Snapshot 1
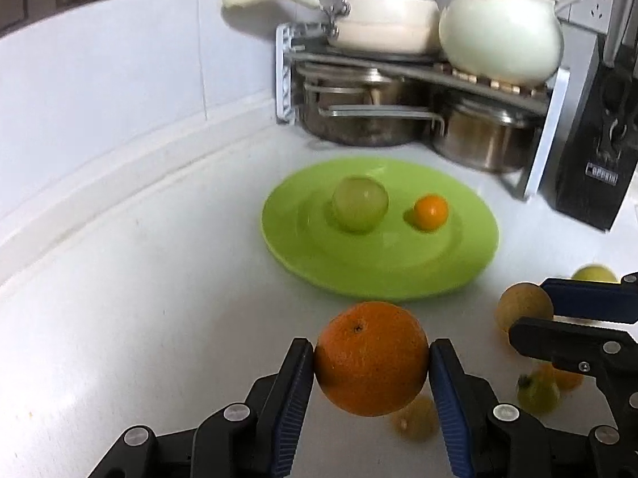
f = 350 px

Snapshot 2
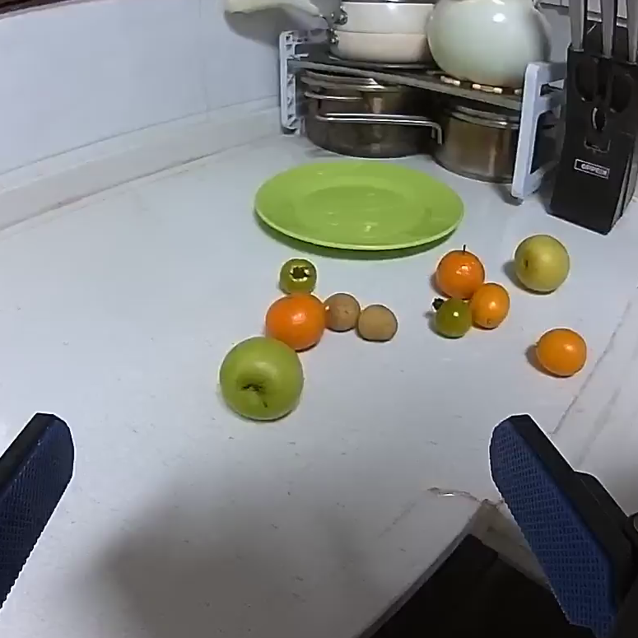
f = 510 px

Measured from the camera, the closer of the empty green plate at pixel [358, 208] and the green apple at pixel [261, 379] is the green apple.
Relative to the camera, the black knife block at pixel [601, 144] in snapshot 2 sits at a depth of 18.1 in.
